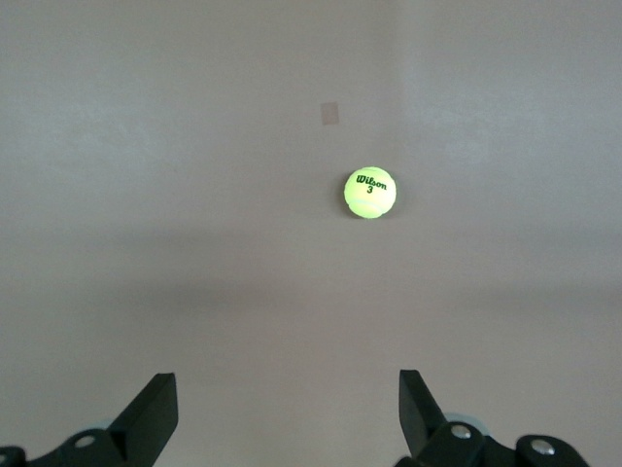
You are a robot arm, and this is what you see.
Is it an upward or downward move in the gripper's image to point at the tennis ball at [370, 187]? Format: JSON
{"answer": "up"}

Relative to where the hand is now, is the tennis ball at [370, 187] left or right? Format: JSON
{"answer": "right"}

How far ahead along the tool axis is the tennis ball at [370, 187] from the TCP in meters? Format: JSON
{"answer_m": 0.327}

